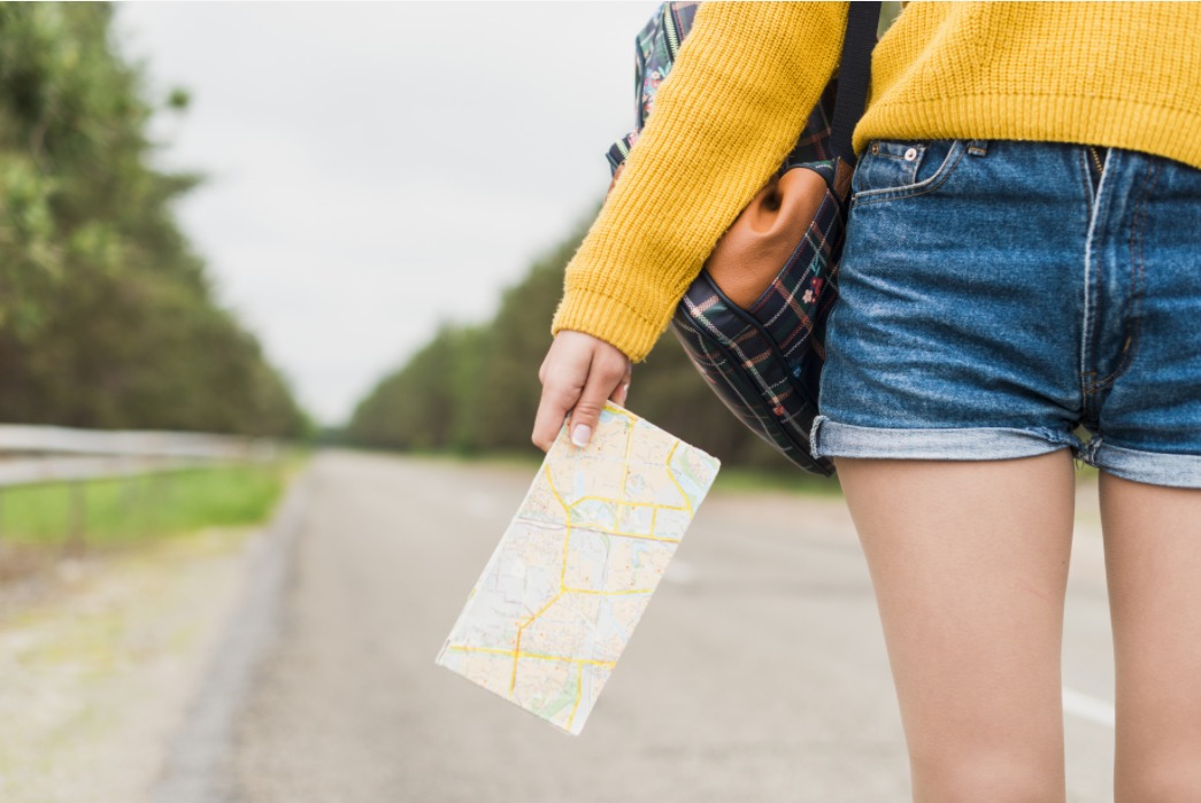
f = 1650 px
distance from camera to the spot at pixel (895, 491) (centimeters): 102.8
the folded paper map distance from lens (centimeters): 112.4
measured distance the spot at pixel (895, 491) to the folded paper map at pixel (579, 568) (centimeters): 22.8
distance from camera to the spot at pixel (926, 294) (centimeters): 102.3
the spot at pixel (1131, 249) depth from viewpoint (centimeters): 98.9
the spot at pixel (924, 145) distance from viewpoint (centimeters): 104.6
